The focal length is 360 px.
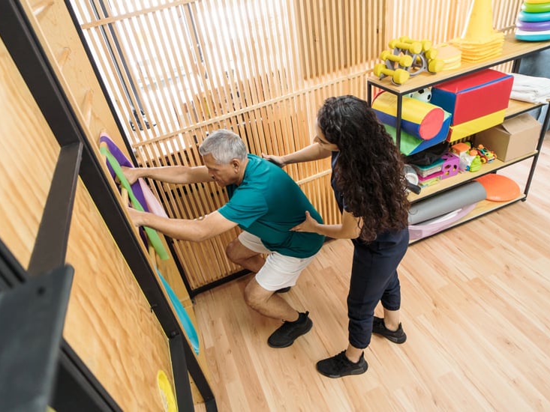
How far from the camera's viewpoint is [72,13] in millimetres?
1605

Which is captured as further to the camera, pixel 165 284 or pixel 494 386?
pixel 494 386

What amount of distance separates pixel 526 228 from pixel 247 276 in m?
2.12

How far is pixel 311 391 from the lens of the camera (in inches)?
79.4

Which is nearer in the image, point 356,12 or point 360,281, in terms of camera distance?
point 360,281

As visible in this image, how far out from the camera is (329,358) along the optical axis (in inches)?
83.5

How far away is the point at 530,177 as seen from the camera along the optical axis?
114 inches

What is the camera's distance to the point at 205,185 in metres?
2.30

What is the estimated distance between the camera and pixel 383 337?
87.5 inches

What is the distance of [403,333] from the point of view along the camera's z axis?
218cm

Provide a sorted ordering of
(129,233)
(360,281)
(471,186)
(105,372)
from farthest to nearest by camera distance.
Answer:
(471,186) → (360,281) → (129,233) → (105,372)

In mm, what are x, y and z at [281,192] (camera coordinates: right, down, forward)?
(33, -72, 1892)

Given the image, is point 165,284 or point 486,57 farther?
point 486,57

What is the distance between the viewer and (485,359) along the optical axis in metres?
2.02

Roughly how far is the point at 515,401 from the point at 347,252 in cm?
134

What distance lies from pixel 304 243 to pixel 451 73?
1342mm

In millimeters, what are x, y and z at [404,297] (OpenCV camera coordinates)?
(847, 602, 2414)

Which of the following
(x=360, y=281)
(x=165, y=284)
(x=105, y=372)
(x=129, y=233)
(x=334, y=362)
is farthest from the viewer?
(x=334, y=362)

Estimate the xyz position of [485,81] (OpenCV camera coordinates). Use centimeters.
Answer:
(134, -80, 238)

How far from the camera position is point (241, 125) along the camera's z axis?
223cm

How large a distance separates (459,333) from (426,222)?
2.87 feet

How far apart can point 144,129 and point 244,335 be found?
144 cm

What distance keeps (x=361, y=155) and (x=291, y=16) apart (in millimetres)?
1041
